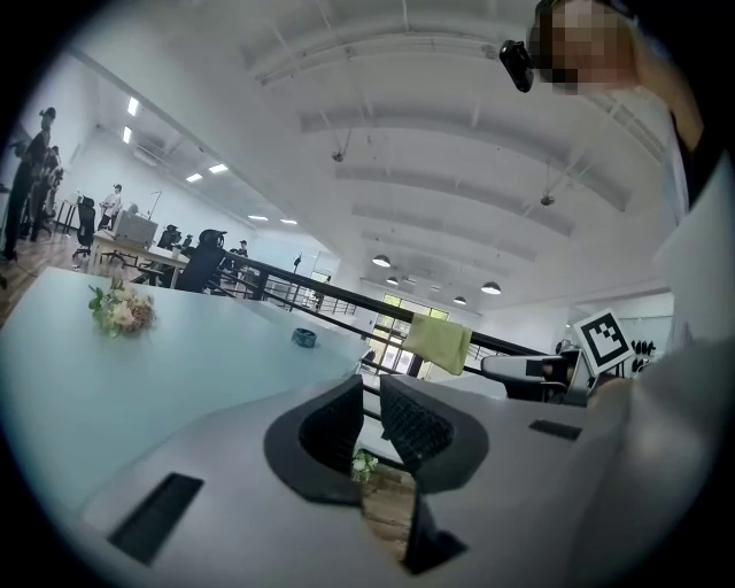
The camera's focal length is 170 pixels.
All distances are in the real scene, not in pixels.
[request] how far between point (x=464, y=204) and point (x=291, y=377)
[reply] Around 4.35 meters.
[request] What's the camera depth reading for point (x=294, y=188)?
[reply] Approximately 2.96 meters.
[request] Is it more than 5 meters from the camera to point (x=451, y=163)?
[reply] no
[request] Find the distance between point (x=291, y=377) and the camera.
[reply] That's 0.38 meters.
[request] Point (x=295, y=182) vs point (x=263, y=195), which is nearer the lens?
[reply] Point (x=263, y=195), by the look of it.
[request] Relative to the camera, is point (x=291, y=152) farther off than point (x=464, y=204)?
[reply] no
